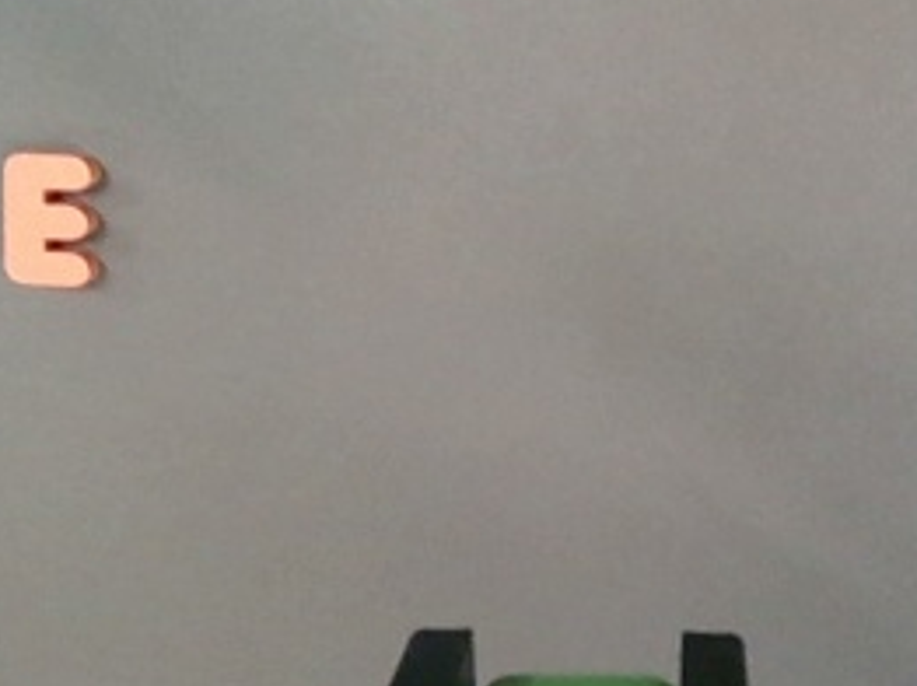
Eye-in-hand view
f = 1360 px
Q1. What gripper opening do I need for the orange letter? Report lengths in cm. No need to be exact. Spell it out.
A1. two centimetres

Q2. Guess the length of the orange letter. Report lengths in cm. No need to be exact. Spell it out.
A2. three centimetres

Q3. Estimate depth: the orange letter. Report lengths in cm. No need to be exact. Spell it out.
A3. thirty-two centimetres

